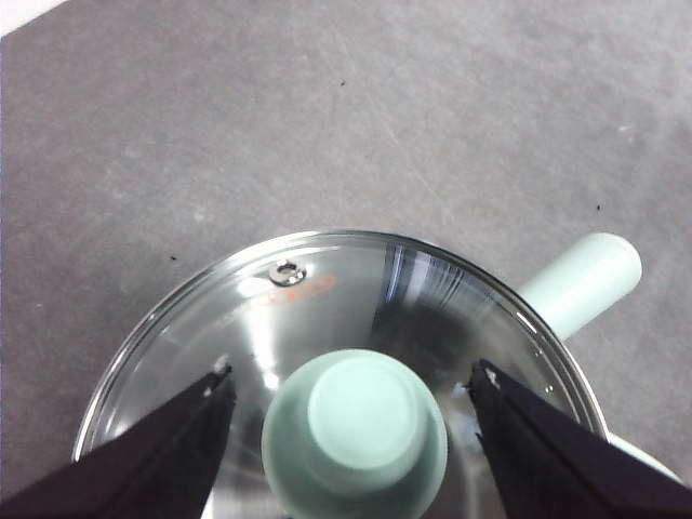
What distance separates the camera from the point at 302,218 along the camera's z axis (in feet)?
1.203

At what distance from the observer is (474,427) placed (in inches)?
6.39

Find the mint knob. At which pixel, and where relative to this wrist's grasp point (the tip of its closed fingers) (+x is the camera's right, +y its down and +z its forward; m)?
(355, 435), offset (-0.001, 0.009, -0.014)

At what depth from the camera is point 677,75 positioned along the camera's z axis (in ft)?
1.606

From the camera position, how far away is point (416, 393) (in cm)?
12.2

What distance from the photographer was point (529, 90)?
1.518ft

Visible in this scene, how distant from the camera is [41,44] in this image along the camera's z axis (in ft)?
1.472

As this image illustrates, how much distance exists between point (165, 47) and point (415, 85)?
0.234m

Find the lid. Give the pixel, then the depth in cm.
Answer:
(324, 324), 18.5 cm

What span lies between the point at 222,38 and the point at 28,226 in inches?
9.74

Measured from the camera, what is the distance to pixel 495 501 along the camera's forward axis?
0.497 feet

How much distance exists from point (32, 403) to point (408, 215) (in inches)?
10.70

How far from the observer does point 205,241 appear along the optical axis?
350mm

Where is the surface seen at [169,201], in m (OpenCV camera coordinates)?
(-0.137, -0.043, 0.366)

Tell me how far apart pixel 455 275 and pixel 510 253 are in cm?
19.8

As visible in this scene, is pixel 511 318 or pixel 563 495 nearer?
pixel 563 495

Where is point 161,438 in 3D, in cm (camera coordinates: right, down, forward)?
(-3.4, 3.1, 8.7)

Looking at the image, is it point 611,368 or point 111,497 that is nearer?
point 111,497

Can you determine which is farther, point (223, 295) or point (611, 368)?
point (611, 368)
